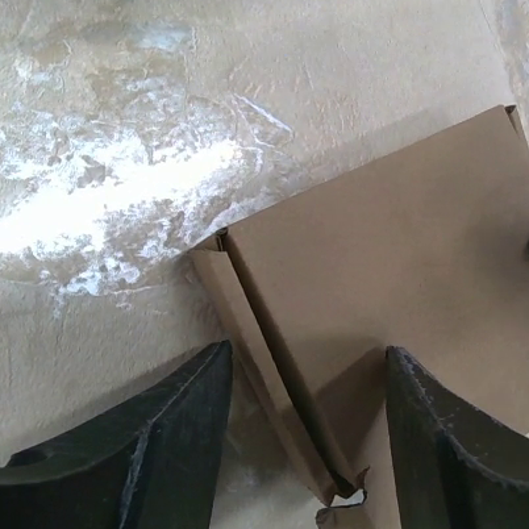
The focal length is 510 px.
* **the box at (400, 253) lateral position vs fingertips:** Right by 0.03 meters.
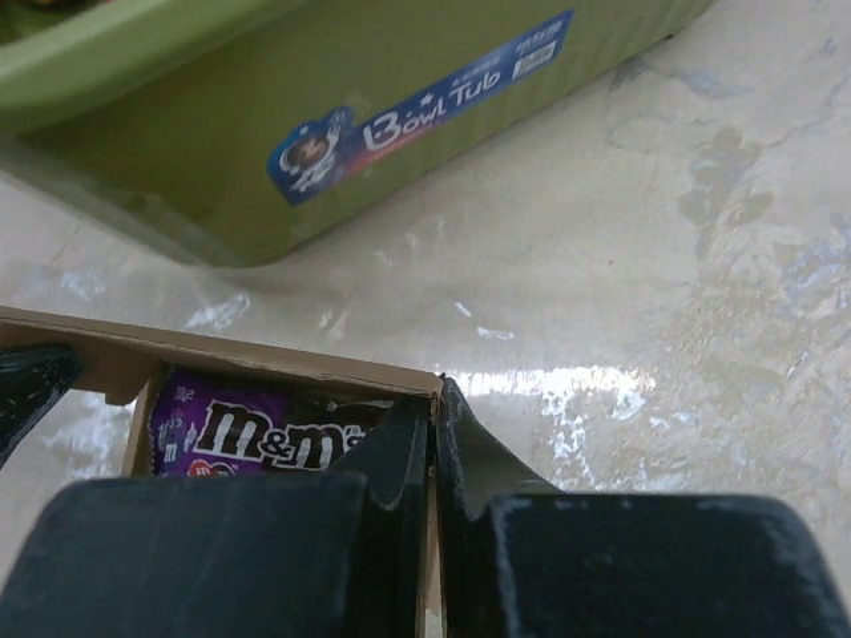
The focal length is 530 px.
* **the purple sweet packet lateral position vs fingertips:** Left by 0.08 meters.
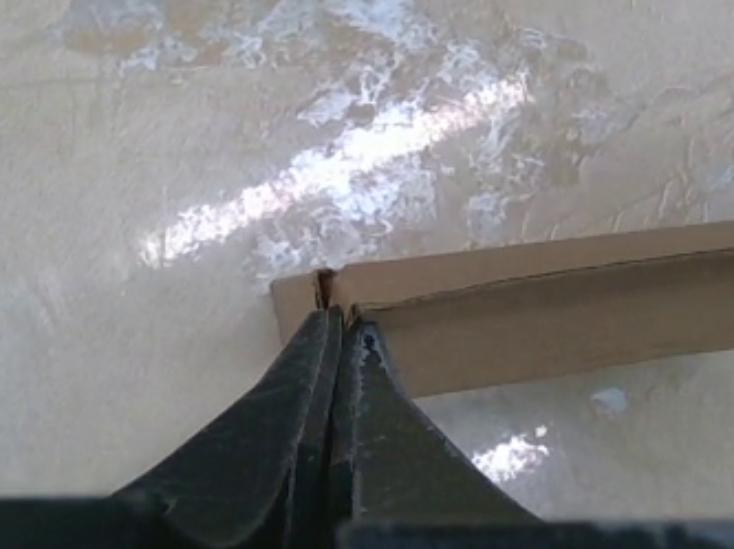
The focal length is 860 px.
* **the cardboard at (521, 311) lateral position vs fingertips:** Right by 0.03 meters.
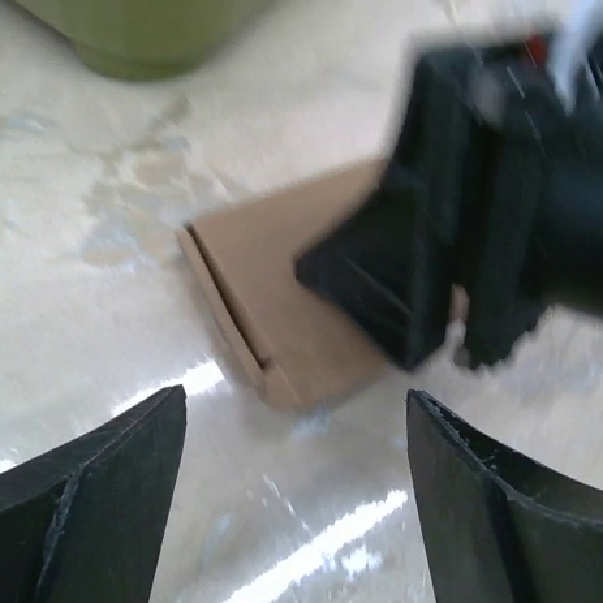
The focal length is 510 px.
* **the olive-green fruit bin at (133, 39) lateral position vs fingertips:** Left by 0.08 meters.
